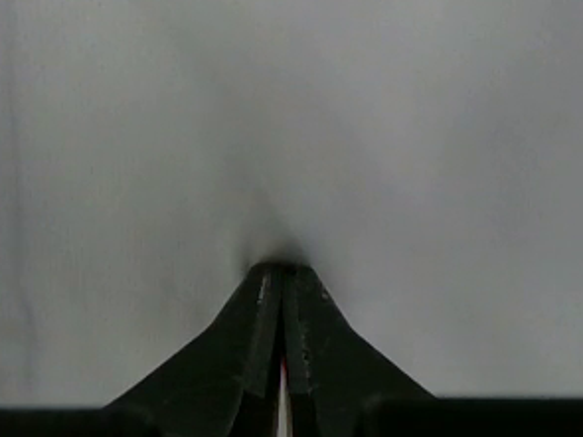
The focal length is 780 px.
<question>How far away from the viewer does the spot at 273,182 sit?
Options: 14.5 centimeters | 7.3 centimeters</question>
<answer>14.5 centimeters</answer>
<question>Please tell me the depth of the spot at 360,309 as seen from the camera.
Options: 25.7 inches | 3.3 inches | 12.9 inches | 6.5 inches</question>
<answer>6.5 inches</answer>
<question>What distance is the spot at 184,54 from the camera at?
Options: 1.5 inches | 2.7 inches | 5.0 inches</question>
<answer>5.0 inches</answer>
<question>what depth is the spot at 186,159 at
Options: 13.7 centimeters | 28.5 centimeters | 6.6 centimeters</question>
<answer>13.7 centimeters</answer>
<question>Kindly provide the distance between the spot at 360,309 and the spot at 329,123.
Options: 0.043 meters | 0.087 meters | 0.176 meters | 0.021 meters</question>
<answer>0.043 meters</answer>
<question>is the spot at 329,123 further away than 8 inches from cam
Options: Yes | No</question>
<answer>No</answer>
